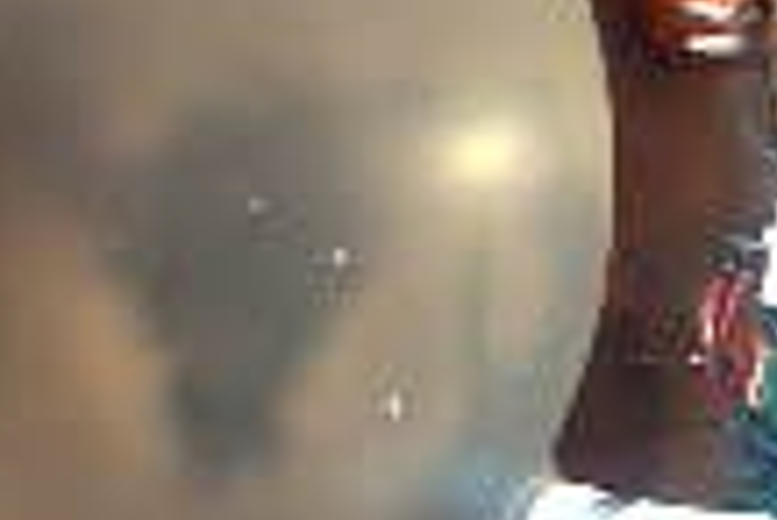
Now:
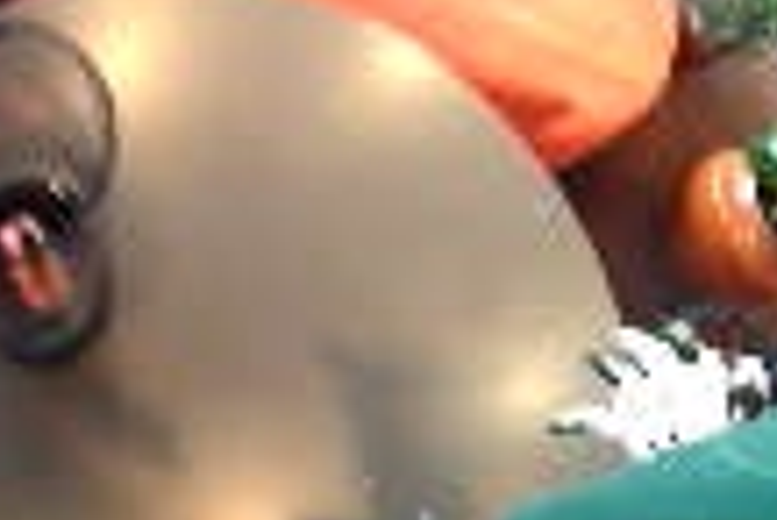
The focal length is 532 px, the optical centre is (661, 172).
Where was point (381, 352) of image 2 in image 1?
[284, 23]
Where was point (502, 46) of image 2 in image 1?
out of view
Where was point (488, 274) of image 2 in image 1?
out of view
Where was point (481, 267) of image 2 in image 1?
out of view
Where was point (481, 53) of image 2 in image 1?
out of view
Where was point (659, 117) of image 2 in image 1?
out of view
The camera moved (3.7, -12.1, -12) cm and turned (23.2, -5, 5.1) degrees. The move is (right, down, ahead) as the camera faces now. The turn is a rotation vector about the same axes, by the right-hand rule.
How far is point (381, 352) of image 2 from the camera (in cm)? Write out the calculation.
Match in image 1: (284, 23)
Lens distortion: too large to triangulate
Depth ≈ 47.1 cm
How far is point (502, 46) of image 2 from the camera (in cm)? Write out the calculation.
Match in image 1: out of view, so can't triangulate
Depth ≈ 103.2 cm
